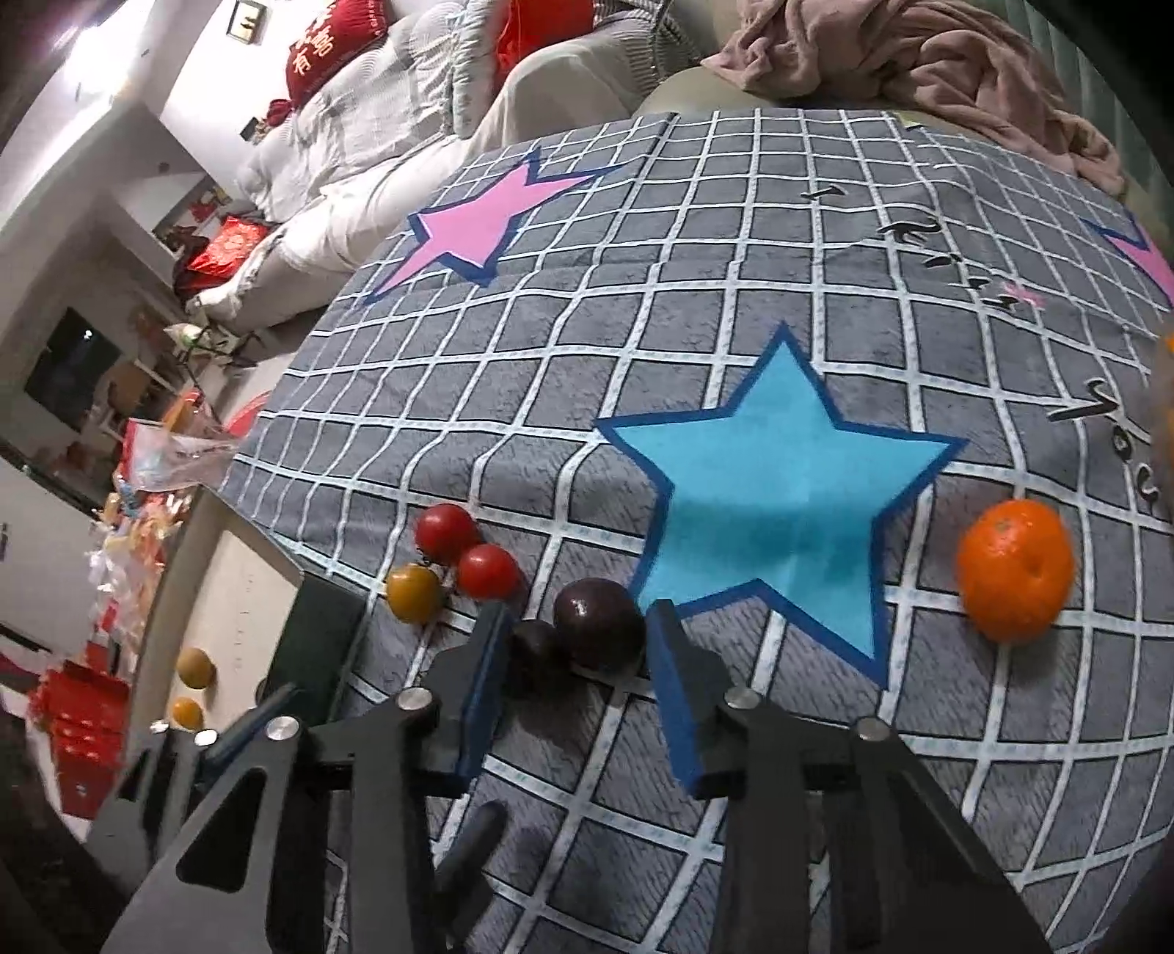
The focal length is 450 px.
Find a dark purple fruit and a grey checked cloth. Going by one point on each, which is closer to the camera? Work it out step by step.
Dark purple fruit: at (596, 617), depth: about 11.7 cm
Grey checked cloth: at (637, 293), depth: about 19.9 cm
Compare the depths: 11.7 < 19.9
Closer: dark purple fruit
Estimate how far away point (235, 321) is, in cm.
180.5
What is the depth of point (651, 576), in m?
0.139
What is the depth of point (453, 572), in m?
0.168
